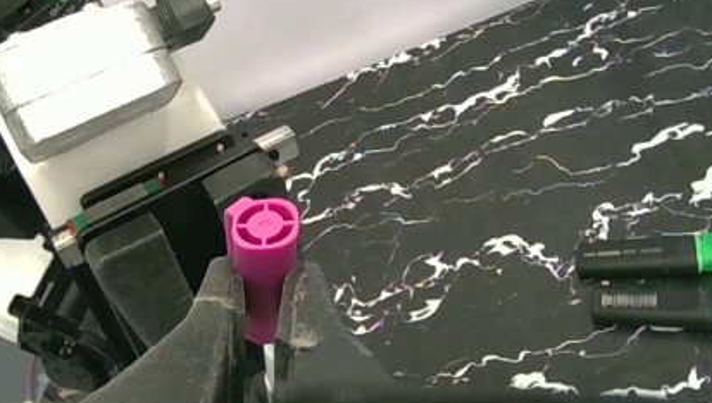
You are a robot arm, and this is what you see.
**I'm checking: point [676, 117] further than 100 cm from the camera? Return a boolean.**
false

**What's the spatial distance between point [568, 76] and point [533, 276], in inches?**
7.6 in

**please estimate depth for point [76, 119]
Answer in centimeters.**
16.6 cm

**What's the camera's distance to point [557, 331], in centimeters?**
49.3 cm

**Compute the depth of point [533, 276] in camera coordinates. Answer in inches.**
20.6 in

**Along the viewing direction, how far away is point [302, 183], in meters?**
0.646 m

